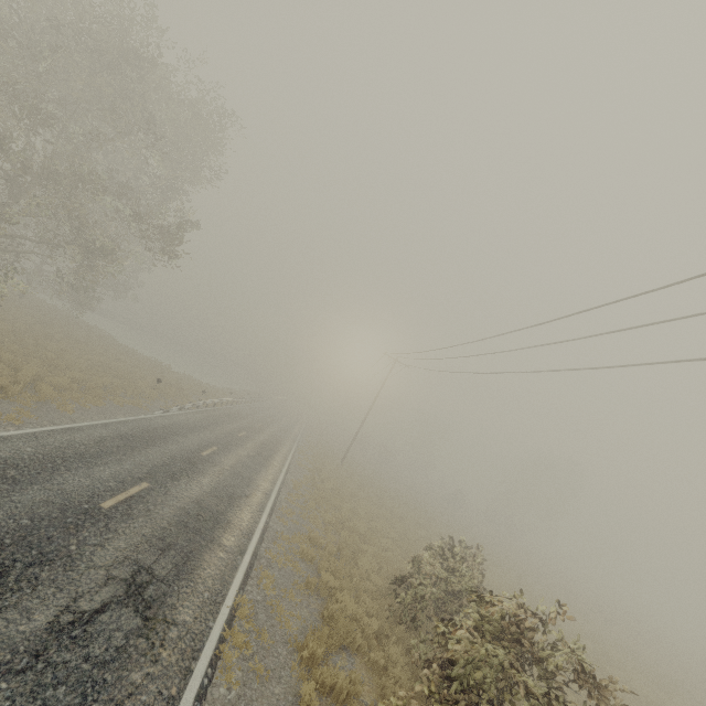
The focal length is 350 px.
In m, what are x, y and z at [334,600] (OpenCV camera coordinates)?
(-0.49, 6.63, 9.45)

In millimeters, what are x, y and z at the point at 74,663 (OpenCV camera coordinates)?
(-3770, 4203, 4777)

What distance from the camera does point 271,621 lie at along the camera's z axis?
316 inches

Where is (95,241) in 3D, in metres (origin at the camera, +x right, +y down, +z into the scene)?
(-14.13, -6.14, 19.36)

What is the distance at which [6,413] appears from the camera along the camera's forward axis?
10852 millimetres

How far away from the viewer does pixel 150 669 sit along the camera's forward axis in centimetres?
529

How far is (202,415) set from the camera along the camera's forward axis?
23.6 m

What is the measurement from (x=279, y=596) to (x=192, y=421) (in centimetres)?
1379

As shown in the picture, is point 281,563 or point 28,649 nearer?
point 28,649

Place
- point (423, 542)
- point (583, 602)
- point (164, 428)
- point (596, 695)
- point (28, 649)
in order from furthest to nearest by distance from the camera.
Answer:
point (583, 602), point (423, 542), point (164, 428), point (596, 695), point (28, 649)

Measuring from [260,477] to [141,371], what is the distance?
16503mm

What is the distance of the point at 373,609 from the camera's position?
1056 centimetres

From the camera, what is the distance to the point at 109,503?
8.59m

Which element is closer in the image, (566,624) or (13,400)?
(13,400)

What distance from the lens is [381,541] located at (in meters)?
17.2

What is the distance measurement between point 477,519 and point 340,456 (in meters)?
25.1

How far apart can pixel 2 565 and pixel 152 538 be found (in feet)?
9.57

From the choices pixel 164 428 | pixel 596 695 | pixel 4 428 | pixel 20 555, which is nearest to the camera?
pixel 20 555

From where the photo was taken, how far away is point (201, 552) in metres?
8.74

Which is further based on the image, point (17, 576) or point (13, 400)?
point (13, 400)

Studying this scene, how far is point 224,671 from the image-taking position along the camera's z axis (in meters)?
6.12
